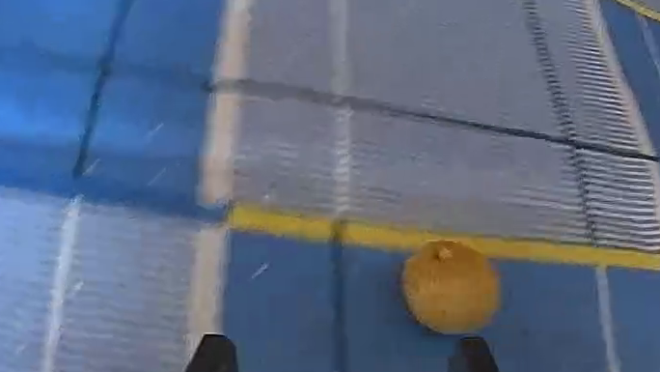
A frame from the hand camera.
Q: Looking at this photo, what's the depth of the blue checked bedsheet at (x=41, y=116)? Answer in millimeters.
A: Approx. 166 mm
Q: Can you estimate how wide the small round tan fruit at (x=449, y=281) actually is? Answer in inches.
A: Approx. 1.1 in
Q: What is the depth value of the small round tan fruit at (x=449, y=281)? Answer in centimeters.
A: Approx. 16.1 cm
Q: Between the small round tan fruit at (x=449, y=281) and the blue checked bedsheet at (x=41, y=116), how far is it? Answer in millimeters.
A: Approx. 131 mm
